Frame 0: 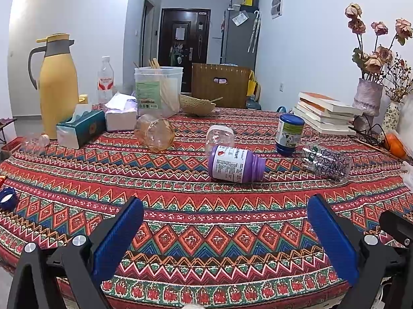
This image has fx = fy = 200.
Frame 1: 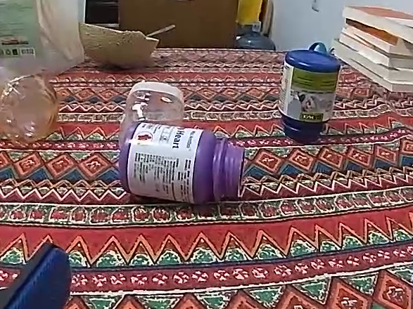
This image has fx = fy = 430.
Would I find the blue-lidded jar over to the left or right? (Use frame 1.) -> Right.
